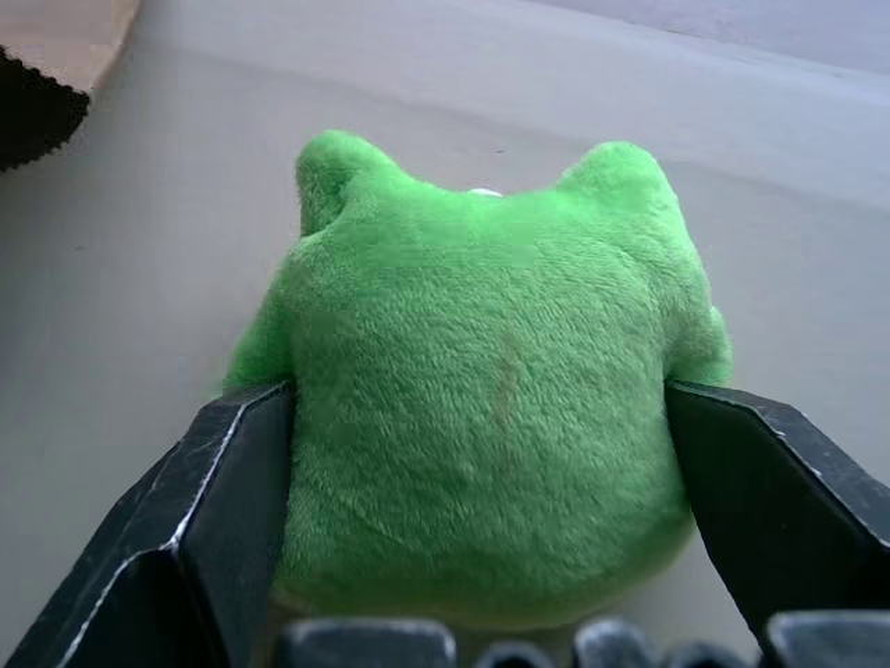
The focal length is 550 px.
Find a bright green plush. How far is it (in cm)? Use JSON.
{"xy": [480, 347], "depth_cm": 8.0}
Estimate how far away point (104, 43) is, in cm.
14.5
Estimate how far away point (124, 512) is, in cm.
6.0
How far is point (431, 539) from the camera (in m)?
0.08
